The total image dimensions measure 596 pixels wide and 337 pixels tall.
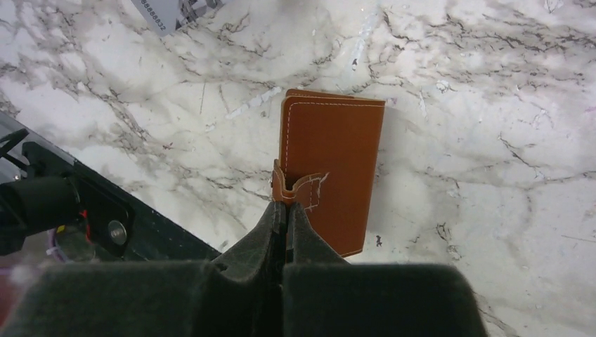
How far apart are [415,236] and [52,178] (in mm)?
396

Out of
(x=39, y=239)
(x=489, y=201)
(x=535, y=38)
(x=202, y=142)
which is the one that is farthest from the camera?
(x=39, y=239)

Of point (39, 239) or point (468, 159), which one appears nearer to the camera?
point (468, 159)

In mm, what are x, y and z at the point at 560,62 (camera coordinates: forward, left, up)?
(174, -150, 62)

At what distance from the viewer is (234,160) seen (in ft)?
0.908

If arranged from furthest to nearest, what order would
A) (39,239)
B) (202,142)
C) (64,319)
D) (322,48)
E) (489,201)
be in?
(39,239) > (202,142) > (322,48) > (489,201) > (64,319)

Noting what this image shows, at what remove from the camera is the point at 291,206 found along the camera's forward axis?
137 millimetres

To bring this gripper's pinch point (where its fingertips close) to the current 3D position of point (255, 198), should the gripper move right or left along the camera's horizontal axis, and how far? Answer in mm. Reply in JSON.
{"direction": "left", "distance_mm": 35}

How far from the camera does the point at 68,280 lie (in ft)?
0.107

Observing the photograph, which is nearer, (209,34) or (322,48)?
(322,48)

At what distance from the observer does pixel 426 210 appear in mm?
219

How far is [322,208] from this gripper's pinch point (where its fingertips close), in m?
0.036

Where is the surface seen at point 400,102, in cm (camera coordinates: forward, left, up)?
(21.2, -7.0, 4.7)

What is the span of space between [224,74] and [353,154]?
5.84 inches

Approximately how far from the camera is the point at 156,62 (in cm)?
29.1

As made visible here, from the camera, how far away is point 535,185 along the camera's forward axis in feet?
0.623

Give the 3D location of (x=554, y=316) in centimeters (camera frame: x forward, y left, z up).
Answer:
(20.0, -16.8, -9.7)

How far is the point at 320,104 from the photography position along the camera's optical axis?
0.155 m

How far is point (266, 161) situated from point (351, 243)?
0.106 m

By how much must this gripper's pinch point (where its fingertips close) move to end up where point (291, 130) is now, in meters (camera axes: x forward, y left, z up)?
(0.003, -0.001, 0.039)

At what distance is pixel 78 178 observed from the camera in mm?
363

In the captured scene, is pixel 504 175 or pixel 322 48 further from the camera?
pixel 322 48

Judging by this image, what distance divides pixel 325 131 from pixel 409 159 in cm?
8.5

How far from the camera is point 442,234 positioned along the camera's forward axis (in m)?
0.218

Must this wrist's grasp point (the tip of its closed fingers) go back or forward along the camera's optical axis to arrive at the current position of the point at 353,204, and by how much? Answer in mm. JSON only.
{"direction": "forward", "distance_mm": 41}

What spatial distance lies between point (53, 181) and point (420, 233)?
0.392 m

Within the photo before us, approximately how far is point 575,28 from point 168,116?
1.022 feet
